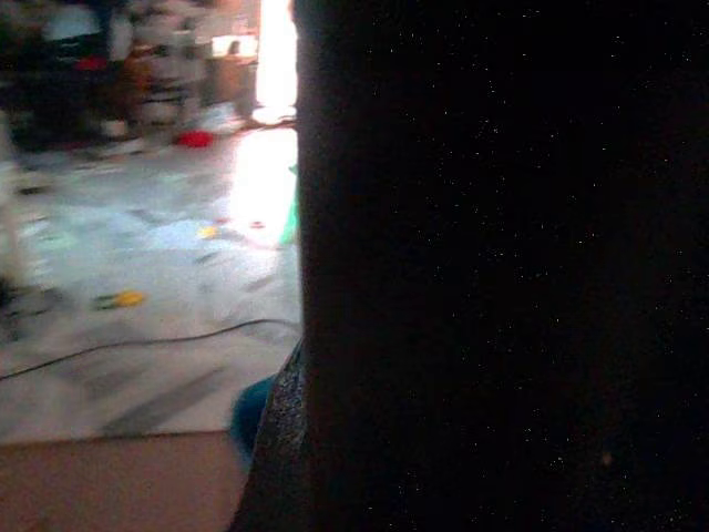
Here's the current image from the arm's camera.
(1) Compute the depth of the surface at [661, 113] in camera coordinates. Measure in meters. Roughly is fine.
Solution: The distance between the lens and the surface at [661, 113] is 0.04 meters.
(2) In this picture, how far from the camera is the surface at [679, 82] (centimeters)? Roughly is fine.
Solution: Along the camera's viewing axis, the surface at [679, 82] is 4 centimeters out.
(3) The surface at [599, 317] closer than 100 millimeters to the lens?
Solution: yes
